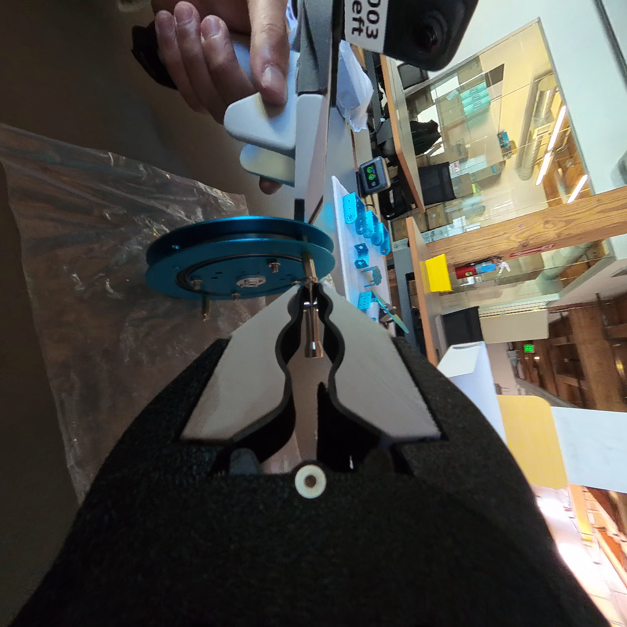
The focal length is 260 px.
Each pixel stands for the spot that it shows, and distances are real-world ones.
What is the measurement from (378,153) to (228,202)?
2.494 meters

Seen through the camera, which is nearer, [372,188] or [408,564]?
[408,564]

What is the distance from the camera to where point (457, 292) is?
459.3 centimetres

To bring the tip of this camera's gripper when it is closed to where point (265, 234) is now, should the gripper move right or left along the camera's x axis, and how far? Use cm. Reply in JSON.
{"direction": "left", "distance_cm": 2.3}

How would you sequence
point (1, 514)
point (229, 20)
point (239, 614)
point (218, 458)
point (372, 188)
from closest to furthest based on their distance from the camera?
point (239, 614)
point (218, 458)
point (1, 514)
point (229, 20)
point (372, 188)

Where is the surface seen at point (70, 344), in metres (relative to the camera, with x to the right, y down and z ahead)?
(-0.130, 0.017, 0.141)

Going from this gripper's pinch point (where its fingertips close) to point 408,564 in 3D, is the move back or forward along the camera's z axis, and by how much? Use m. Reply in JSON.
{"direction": "back", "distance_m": 0.111}

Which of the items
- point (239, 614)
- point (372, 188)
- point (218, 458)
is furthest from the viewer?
point (372, 188)

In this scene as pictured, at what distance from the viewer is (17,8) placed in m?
0.146

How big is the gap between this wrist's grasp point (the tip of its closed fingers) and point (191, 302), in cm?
11.0

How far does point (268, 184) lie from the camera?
18.2 centimetres

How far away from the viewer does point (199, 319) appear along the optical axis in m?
0.210

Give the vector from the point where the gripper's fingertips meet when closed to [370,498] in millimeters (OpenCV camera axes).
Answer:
(11, 50, -103)

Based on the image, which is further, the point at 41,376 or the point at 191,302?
the point at 191,302

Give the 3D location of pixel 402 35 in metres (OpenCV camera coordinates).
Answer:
(0.060, -0.188, 0.178)

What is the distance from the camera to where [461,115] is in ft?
13.833

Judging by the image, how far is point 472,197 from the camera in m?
3.969

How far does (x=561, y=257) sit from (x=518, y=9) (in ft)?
11.831

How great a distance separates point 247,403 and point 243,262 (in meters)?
0.096

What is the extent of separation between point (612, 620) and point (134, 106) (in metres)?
8.531

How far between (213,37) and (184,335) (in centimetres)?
18.6

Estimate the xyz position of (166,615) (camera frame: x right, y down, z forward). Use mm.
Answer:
(-21, 43, 37)

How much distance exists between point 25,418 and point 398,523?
0.552 ft

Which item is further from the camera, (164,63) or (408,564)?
(164,63)

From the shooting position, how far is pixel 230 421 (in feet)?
0.219

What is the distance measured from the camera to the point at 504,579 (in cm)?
4.0

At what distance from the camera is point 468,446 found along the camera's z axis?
0.201ft
